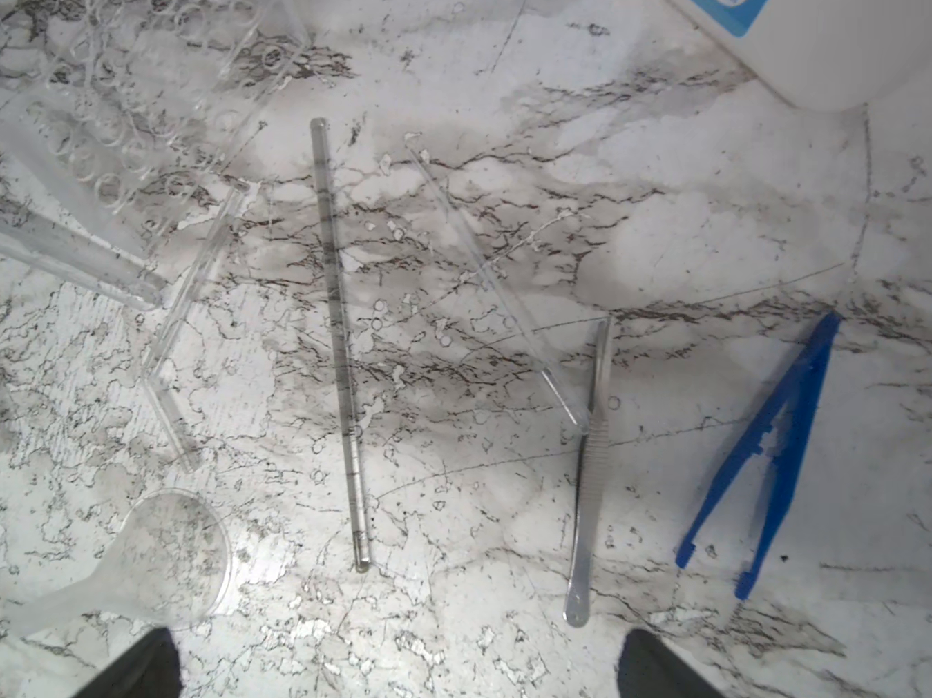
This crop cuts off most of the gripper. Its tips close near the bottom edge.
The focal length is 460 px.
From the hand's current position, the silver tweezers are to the right.
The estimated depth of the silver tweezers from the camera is 19.4 centimetres.
